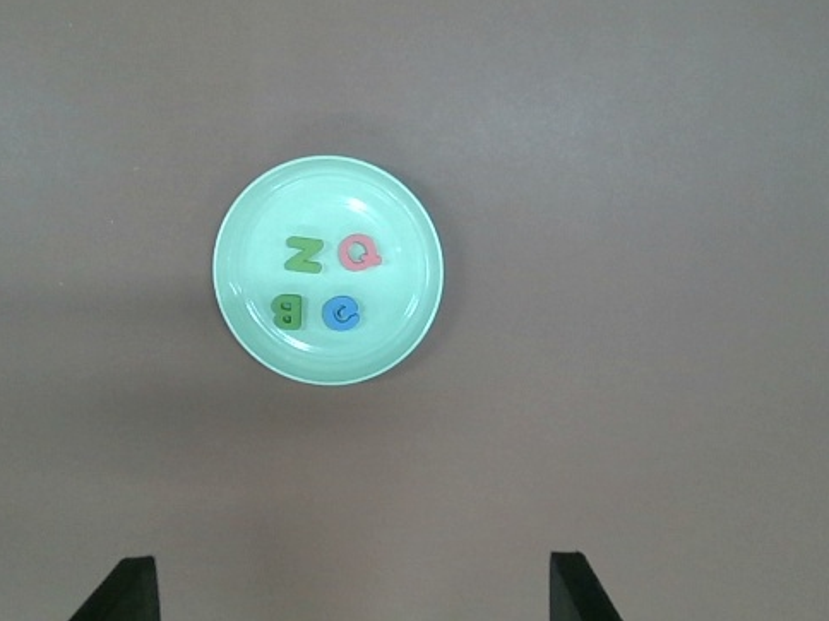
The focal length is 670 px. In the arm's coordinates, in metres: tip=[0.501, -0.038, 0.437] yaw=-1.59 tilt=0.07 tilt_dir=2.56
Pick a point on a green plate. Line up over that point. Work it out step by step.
Green plate: pixel (328, 269)
Spot straight below the gripper: (398, 306)
Error right in the image ≈ -0.062 m
Error up in the image ≈ 0.035 m
Image right, in the arm's axes = (cos(yaw), sin(yaw)) = (cos(-1.59), sin(-1.59)) = (-0.019, -1.000)
Image up, in the arm's axes = (-sin(yaw), cos(yaw)) = (1.000, -0.019)
Move = error right × image right + error up × image up = -0.062 × (-0.019, -1.000) + 0.035 × (1.000, -0.019) = (0.036, 0.061) m
Target = tip + move = (0.501, -0.038) + (0.036, 0.061) = (0.537, 0.023) m
Length of the move = √(0.036² + 0.061²) = 0.071 m
Lined up before moving (within 0.02 m)? 0.071 ≥ 0.02, so no
